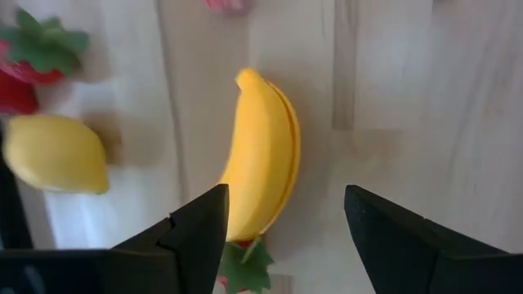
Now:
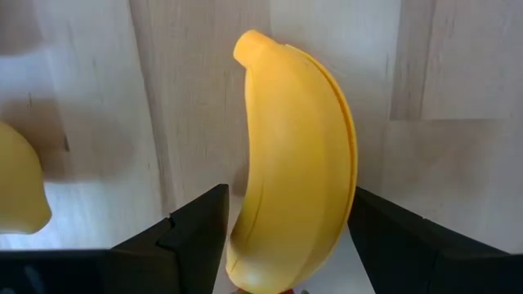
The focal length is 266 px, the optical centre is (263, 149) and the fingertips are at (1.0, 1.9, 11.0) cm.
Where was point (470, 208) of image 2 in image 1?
[394, 194]
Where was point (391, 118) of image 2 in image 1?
[333, 128]
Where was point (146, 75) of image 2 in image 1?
[172, 98]
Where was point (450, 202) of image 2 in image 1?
[379, 189]
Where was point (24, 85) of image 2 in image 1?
[97, 102]
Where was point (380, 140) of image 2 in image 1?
[327, 142]
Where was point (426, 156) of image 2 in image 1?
[358, 155]
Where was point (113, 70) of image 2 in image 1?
[152, 94]
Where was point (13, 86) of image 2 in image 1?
[92, 102]
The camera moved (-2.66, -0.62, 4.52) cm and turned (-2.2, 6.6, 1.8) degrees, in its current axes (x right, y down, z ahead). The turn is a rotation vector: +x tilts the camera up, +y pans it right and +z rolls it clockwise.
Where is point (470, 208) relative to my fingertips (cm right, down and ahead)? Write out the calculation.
In image 1: (394, 194)
Lens distortion: small
Corrected for the turn = (394, 194) rotated by (2.2, -6.6, -1.8) degrees = (358, 178)
Shift in x = 358 - 470 = -112 px
Pixels from centre = 358 - 263 = 95 px
Depth = (focal length · move right - pixels from centre · move ahead) / shift = (266 · (-2.66) - 95 · 4.52) / (-112) = (-707.56 - 429.4) / (-112) = -1136.96 / (-112) = 10.2 cm
Right of the camera = (x - centre x) · depth / focal length = (470 - 263) · 10.2 / 266 = 7.9 cm
Down from the camera = (y - centre y) · depth / focal length = (208 - 149) · 10.2 / 266 = 2.3 cm
From the fingertips = (right, down, depth) - fingertips = (7.9, 2.3, 10.2) - (1.0, 1.9, 11.0) = (6.9, 0.4, -0.8) cm
Would closing now pinch that exact spot? no
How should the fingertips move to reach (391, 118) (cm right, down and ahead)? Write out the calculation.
In image 1: (333, 128)
Lens distortion: small
Corrected for the turn = (333, 128) rotated by (2.2, -6.6, -1.8) degrees = (300, 117)
Shift in x = 300 - 391 = -91 px
Pixels from centre = 300 - 263 = 37 px
Depth = (focal length · move right - pixels from centre · move ahead) / shift = (266 · (-2.66) - 37 · 4.52) / (-91) = (-707.56 - 167.24) / (-91) = -874.8 / (-91) = 9.6 cm
Right of the camera = (x - centre x) · depth / focal length = (391 - 263) · 9.6 / 266 = 4.6 cm
Down from the camera = (y - centre y) · depth / focal length = (118 - 149) · 9.6 / 266 = -1.1 cm
From the fingertips = (right, down, depth) - fingertips = (4.6, -1.1, 9.6) - (1.0, 1.9, 11.0) = (3.6, -3.0, -1.4) cm
Would closing now pinch that exact spot? no
